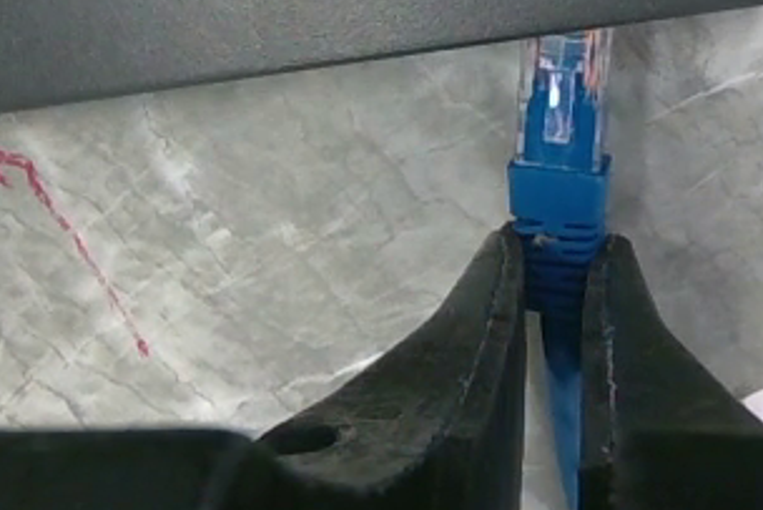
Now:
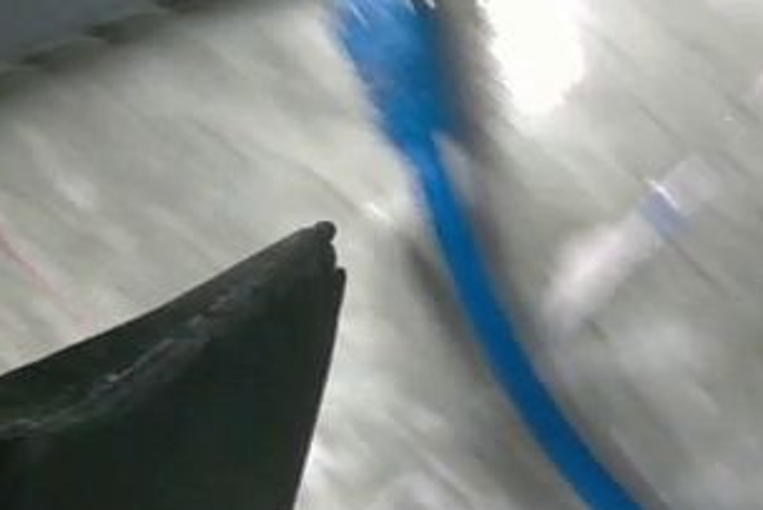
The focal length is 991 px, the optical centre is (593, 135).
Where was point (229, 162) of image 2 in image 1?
[393, 197]
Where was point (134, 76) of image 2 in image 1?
[301, 68]
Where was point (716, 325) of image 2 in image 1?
out of view
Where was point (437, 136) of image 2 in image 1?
moved
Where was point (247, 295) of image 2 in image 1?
on the gripper
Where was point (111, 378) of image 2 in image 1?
on the gripper
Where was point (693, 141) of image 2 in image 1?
out of view
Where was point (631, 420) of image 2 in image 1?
out of view
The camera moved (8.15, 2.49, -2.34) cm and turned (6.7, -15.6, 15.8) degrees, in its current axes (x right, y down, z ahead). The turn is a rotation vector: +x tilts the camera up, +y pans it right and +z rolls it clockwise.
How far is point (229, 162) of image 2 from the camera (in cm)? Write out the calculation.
Same point in image 1: (393, 197)
Lens distortion: small
Corrected for the turn = (393, 197) rotated by (-6.7, 15.6, -15.8) degrees = (702, 328)
Shift in x = 702 - 229 = 473 px
Pixels from centre = 702 - 593 = 109 px
Depth = (focal length * move right - pixels from centre * move ahead) / shift = (991 * 8.15 - 109 * (-2.34)) / 473 = (8076.65 - (-255.06)) / 473 = 8331.71 / 473 = 17.6 cm
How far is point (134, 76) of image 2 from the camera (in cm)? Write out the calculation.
Same point in image 1: (301, 68)
Lens distortion: small
Corrected for the turn = (301, 68) rotated by (-6.7, 15.6, -15.8) degrees = (584, 226)
Shift in x = 584 - 134 = 450 px
Pixels from centre = 584 - 593 = -9 px
Depth = (focal length * move right - pixels from centre * move ahead) / shift = (991 * 8.15 - (-9) * (-2.34)) / 450 = (8076.65 - 21.06) / 450 = 8055.59 / 450 = 17.9 cm
